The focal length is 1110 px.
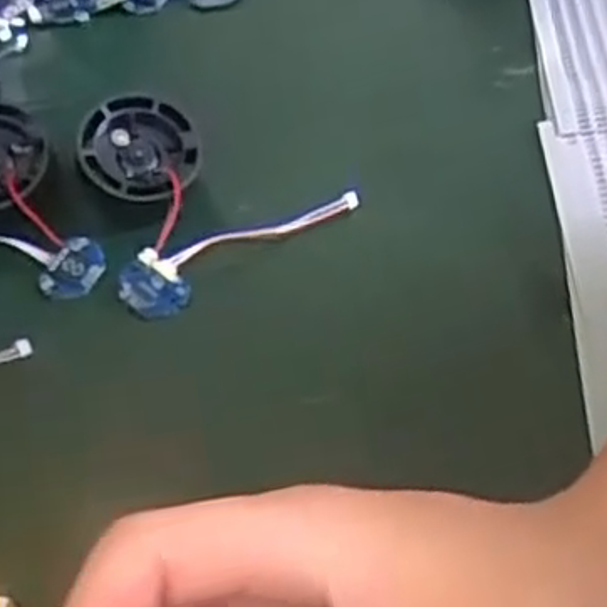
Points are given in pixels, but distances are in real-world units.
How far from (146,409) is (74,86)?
8.23 inches

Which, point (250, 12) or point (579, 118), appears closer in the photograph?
point (579, 118)

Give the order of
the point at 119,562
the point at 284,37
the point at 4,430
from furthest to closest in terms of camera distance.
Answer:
the point at 284,37
the point at 4,430
the point at 119,562

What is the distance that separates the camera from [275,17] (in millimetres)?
610

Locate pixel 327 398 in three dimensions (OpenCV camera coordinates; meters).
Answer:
(0.010, 0.038, 0.448)

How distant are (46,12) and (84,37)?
0.111ft

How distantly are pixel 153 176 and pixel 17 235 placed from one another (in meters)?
0.064

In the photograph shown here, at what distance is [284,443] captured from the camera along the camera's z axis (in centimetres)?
44.3

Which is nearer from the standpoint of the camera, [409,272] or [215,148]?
[409,272]

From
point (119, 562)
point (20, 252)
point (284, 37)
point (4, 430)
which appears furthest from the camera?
point (284, 37)

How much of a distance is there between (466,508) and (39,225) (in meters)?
0.283

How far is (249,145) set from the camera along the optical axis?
521 mm

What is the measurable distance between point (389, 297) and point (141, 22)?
0.247m

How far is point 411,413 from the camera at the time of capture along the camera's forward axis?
1.464 feet

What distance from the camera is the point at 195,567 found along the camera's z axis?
0.765 ft

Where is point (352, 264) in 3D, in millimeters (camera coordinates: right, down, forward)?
(21, -17, 469)

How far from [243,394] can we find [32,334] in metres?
0.090

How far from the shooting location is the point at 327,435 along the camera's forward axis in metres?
0.444

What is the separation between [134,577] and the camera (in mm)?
229

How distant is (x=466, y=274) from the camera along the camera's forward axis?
46.7 centimetres

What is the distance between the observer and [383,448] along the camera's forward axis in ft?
1.452

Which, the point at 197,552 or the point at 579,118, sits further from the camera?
the point at 579,118

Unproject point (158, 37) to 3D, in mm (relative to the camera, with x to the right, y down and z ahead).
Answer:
(-79, -145, 602)
